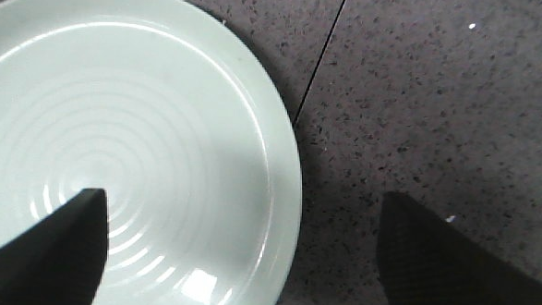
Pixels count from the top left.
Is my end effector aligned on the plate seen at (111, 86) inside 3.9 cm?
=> No
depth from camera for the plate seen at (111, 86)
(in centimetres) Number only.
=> 22.5
